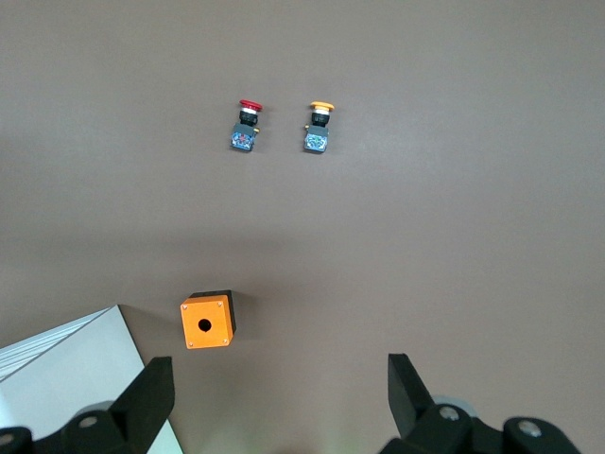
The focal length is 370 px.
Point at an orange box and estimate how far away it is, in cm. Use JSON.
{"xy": [206, 312], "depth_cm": 59.4}
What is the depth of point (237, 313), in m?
0.659
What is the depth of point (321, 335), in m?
0.663
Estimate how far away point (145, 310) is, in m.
0.660
